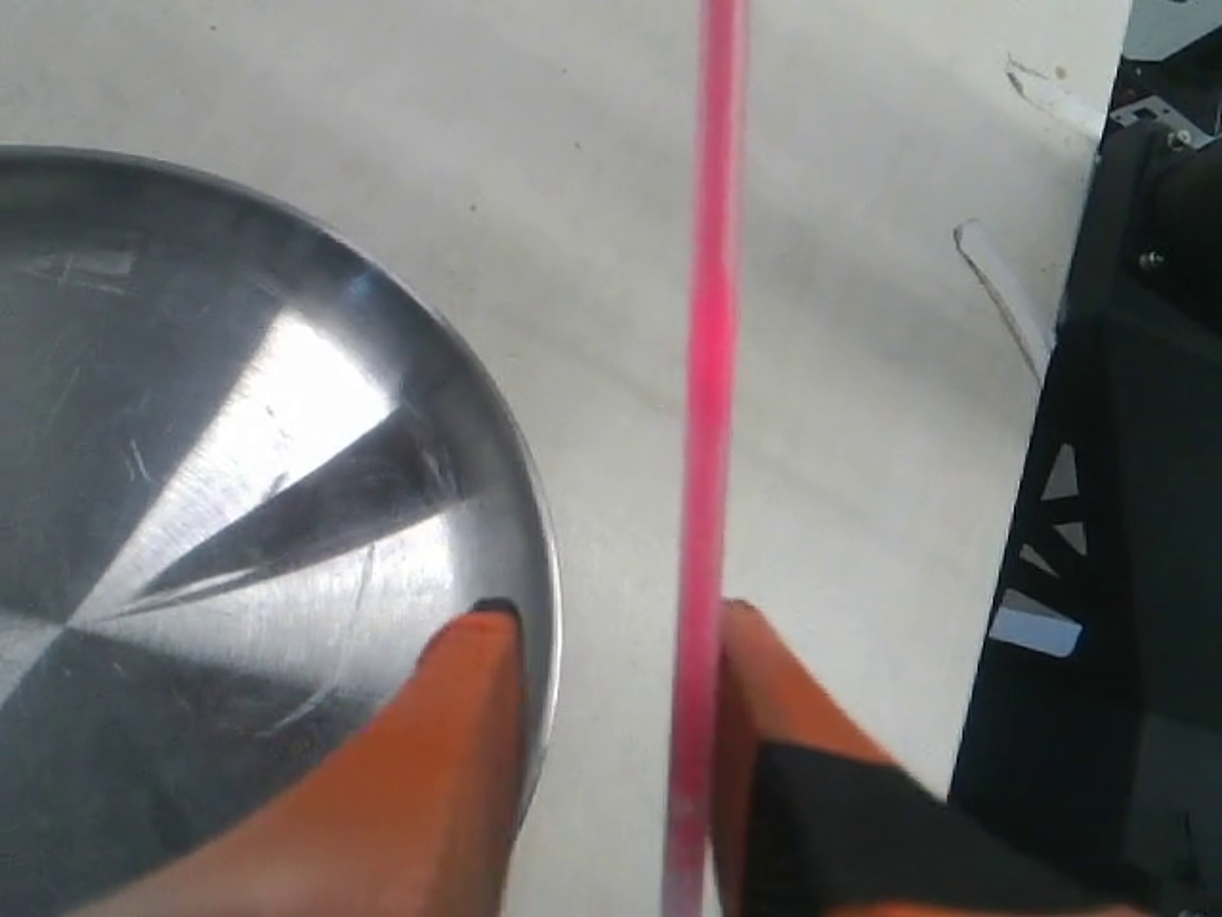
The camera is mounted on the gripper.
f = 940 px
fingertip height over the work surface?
6.5 inches
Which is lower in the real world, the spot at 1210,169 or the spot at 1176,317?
the spot at 1176,317
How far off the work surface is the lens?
11.1 inches
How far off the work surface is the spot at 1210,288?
1.5 inches
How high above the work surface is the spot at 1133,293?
1.0 inches
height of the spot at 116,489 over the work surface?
0.0 inches
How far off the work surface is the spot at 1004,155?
0.0 inches
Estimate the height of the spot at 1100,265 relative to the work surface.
0.7 inches
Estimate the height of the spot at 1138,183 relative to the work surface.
1.0 inches
